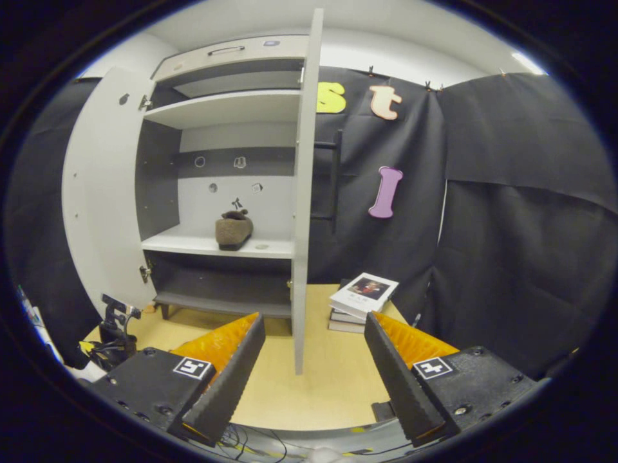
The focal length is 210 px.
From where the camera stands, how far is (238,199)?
73.1cm

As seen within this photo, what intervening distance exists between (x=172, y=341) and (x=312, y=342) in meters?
0.445

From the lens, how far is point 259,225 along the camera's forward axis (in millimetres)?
762

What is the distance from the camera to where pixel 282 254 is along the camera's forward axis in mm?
494

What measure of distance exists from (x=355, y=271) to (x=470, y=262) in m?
0.642

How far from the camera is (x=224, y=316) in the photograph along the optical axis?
62.7cm

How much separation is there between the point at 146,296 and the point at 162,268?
14.3 cm

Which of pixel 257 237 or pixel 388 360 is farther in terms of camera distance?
pixel 257 237

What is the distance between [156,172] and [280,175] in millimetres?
454

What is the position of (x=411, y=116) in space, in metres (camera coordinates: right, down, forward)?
(0.549, -0.718, 0.849)

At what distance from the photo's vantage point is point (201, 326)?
1.782 ft

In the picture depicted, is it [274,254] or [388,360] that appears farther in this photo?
[274,254]

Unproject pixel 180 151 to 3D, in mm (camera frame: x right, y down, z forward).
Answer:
(-517, -369, 651)

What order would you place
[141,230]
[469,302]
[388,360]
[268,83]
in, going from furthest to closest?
[469,302], [268,83], [141,230], [388,360]

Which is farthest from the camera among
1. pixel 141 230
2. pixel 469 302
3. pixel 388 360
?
pixel 469 302

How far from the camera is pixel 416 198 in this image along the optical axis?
97.0 cm

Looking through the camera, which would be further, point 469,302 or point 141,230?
point 469,302

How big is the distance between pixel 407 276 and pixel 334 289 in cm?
50.7

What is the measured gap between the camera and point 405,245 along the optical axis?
1046 mm

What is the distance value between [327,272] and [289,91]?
3.195ft

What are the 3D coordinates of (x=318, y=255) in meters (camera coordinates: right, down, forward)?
(0.049, 0.144, 1.075)

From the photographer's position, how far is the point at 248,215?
2.459 ft

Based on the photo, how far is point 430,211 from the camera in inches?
38.48
